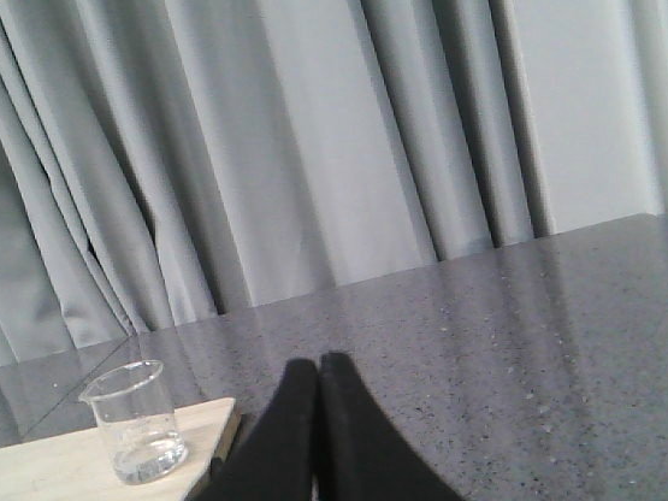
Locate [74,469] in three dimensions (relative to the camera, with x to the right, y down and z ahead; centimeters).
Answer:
(-17.8, 14.9, 40.6)

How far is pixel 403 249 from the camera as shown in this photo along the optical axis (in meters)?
0.761

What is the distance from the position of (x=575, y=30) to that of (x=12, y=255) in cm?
76.3

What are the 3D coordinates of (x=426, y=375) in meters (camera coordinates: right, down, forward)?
(0.070, 0.094, 0.449)

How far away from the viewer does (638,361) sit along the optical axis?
0.389m

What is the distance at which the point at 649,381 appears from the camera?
364mm

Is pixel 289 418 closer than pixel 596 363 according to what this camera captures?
Yes

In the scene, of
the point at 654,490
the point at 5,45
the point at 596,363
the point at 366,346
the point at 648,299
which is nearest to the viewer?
the point at 654,490

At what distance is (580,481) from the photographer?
0.960 feet

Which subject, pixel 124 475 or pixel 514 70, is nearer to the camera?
pixel 124 475

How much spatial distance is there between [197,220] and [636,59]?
22.42 inches

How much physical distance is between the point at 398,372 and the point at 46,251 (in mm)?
539

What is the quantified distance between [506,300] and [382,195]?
0.242 metres

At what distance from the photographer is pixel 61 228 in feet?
2.485

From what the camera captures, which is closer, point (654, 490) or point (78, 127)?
point (654, 490)

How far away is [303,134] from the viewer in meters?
0.758

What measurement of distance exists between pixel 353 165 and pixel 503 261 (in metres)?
0.219

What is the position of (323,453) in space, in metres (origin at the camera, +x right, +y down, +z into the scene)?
(-0.002, 0.031, 0.092)

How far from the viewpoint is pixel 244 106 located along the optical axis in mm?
737

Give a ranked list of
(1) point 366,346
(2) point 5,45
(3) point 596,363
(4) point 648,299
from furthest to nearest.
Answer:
(2) point 5,45 > (1) point 366,346 > (4) point 648,299 > (3) point 596,363

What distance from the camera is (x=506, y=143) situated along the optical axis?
742 millimetres

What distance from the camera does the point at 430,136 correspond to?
73.9 centimetres

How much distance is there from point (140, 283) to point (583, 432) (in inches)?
23.95
